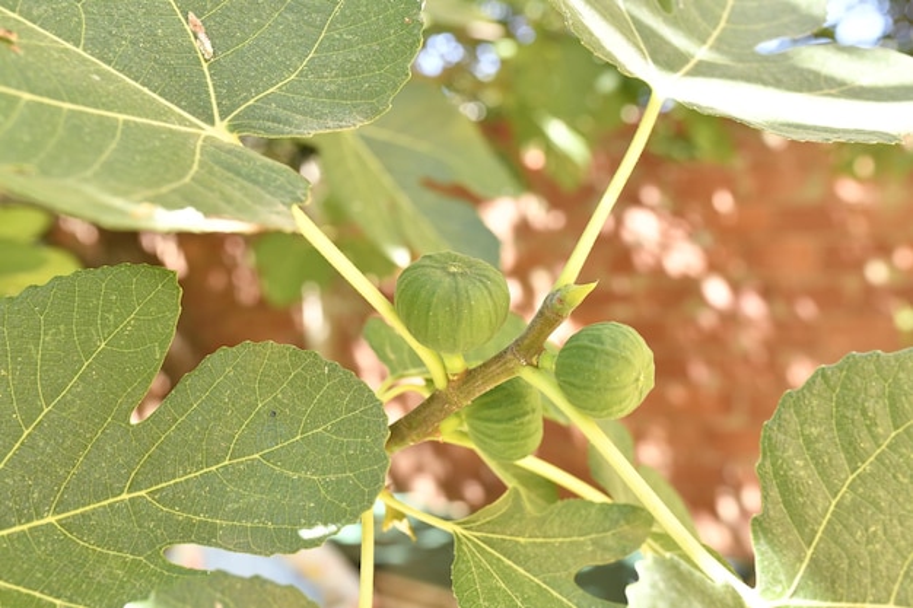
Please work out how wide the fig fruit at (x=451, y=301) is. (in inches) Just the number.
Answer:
1.4
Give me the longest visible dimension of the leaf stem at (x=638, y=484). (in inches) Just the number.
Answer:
3.8
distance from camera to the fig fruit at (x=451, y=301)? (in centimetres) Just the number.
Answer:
46.1
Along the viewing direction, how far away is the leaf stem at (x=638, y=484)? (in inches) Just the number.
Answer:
18.7
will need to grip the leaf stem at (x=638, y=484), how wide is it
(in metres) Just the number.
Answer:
0.004
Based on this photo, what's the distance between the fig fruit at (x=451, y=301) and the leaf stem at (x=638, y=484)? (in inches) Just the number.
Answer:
3.2
